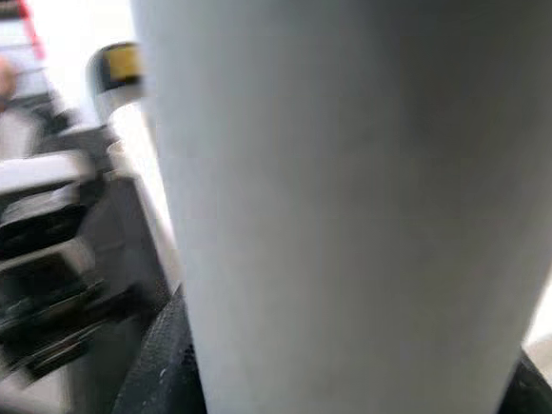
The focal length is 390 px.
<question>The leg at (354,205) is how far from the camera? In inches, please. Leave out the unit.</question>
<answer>2.0</answer>
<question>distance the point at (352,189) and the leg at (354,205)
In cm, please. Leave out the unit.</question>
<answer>0.2</answer>
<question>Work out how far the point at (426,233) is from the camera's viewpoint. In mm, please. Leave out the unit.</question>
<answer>51</answer>
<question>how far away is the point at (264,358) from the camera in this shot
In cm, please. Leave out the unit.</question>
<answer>6.2</answer>
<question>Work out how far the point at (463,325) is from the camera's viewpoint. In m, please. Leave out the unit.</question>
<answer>0.058</answer>
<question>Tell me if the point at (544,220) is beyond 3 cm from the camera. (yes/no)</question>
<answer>yes</answer>
